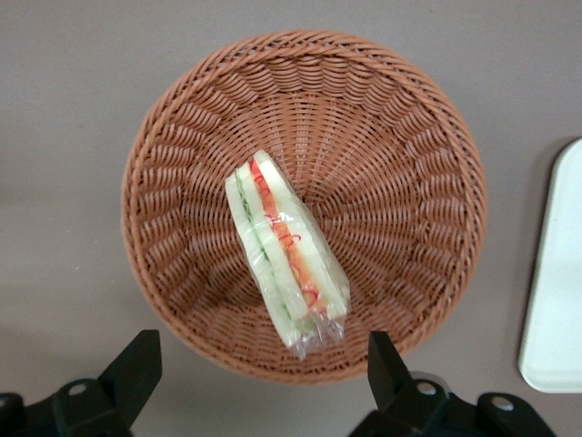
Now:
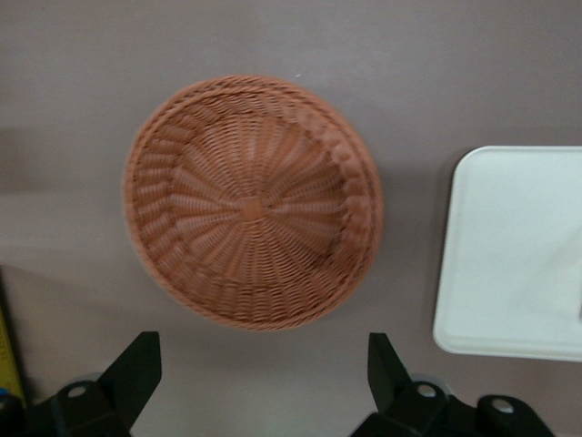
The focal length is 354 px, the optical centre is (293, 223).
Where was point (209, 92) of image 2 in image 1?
[257, 55]
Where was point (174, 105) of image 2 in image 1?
[203, 73]
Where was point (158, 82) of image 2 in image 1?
[170, 50]
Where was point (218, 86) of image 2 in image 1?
[270, 46]
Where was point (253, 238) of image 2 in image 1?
hidden
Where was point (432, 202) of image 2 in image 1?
[523, 206]
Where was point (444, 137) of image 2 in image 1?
[542, 123]
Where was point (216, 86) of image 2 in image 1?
[267, 48]
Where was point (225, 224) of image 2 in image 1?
hidden
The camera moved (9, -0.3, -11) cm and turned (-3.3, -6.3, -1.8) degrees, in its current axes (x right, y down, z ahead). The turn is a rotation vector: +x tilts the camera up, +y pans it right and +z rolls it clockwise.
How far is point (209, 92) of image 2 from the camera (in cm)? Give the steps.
In image 1: (257, 55)
Lens distortion: small
Corrected for the turn = (257, 55) rotated by (3.3, 6.3, 1.8) degrees = (301, 30)
Shift in x = 301 − 209 = 92 px
Pixels from centre = 301 − 293 = 8 px
Depth = (focal length × move right − pixels from centre × move ahead) ÷ shift = (354 × 9 − 8 × (-11)) ÷ 92 = (3186 − (-88)) ÷ 92 = 3274 ÷ 92 = 35.6 cm
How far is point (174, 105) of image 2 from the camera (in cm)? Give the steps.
In image 1: (203, 73)
Lens distortion: small
Corrected for the turn = (203, 73) rotated by (3.3, 6.3, 1.8) degrees = (247, 50)
Shift in x = 247 − 174 = 73 px
Pixels from centre = 247 − 293 = -46 px
Depth = (focal length × move right − pixels from centre × move ahead) ÷ shift = (354 × 9 − (-46) × (-11)) ÷ 73 = (3186 − 506) ÷ 73 = 2680 ÷ 73 = 36.7 cm
